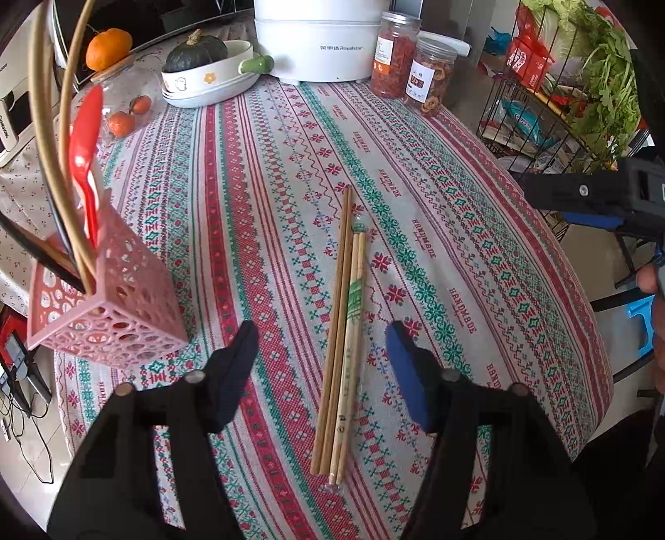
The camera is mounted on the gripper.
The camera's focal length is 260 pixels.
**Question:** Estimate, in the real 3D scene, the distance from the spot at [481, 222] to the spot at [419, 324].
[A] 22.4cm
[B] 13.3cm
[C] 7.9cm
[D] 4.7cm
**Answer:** [B] 13.3cm

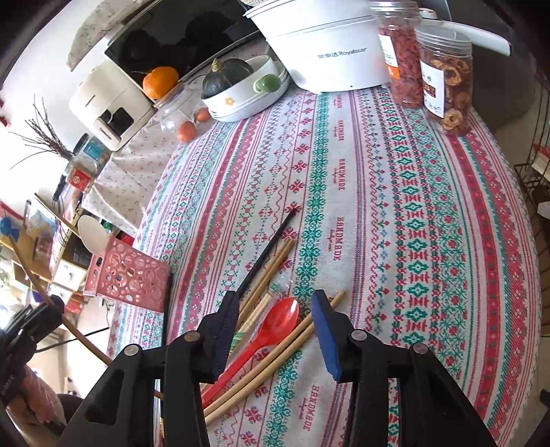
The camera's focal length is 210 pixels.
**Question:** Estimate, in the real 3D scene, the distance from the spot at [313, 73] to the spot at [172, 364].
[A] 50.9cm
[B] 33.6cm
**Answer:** [B] 33.6cm

